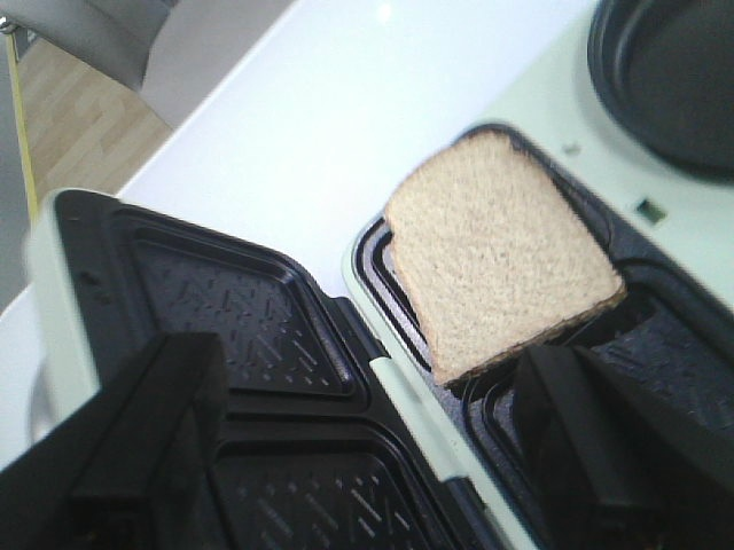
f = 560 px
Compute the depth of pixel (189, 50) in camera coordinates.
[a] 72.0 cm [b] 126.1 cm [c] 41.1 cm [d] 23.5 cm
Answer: b
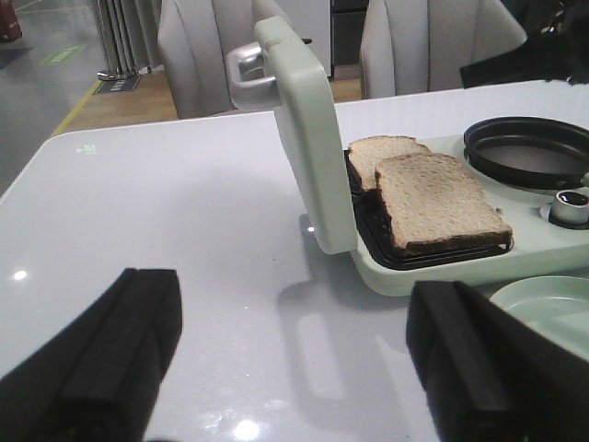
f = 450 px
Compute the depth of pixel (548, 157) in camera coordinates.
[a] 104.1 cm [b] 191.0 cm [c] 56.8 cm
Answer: c
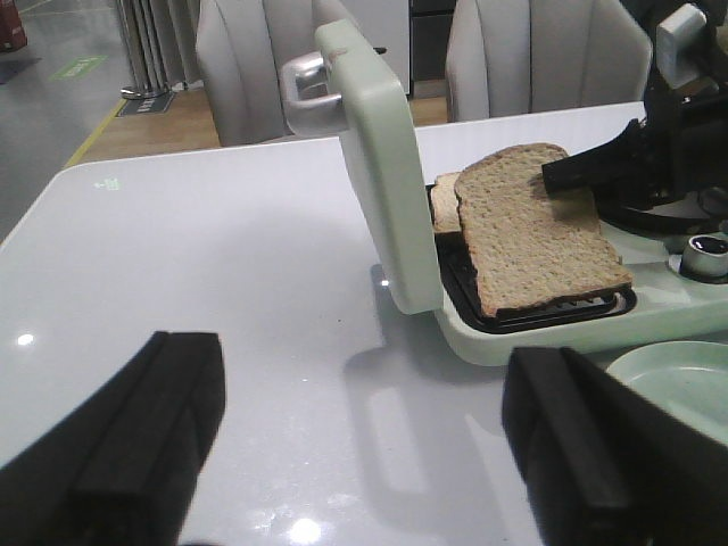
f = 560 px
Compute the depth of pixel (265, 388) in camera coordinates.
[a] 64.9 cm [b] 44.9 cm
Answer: b
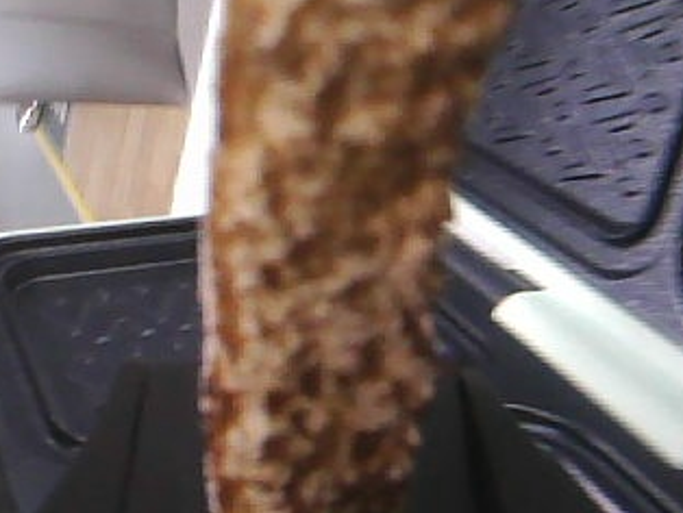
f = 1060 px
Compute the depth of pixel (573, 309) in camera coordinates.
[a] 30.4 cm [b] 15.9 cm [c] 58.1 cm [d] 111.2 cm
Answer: a
